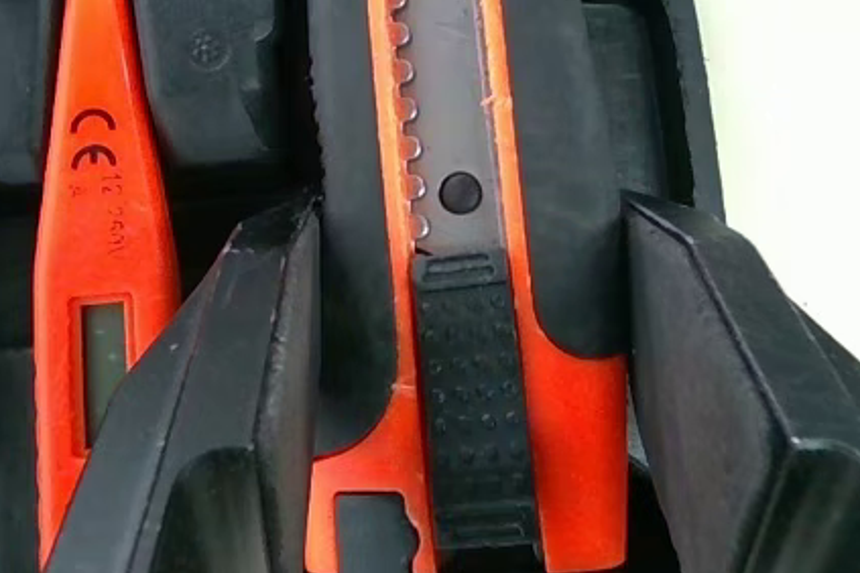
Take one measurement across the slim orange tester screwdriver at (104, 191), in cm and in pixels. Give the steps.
Real span ~ 1.5 cm
Endpoints: (43, 191), (163, 191)
Span in the image = 163 - 43 = 120 px
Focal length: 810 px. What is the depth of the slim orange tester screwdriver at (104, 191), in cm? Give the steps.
Depth = focal length * real span / span in the image = 810 * 1.5 / 120 = 10.1 cm
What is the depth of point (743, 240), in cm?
8.5
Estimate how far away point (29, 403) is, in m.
0.103
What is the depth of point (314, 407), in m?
0.095
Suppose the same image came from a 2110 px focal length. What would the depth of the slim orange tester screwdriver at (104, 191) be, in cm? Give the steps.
Depth = focal length * real span / span in the image = 2110 * 1.5 / 120 = 26.4 cm
